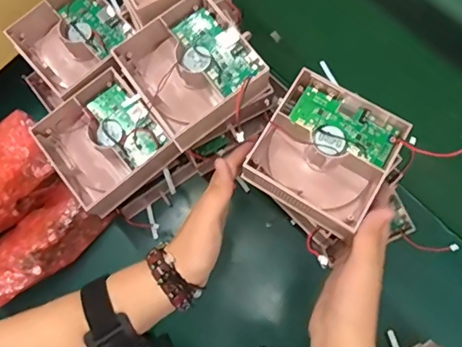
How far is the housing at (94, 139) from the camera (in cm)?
46.7
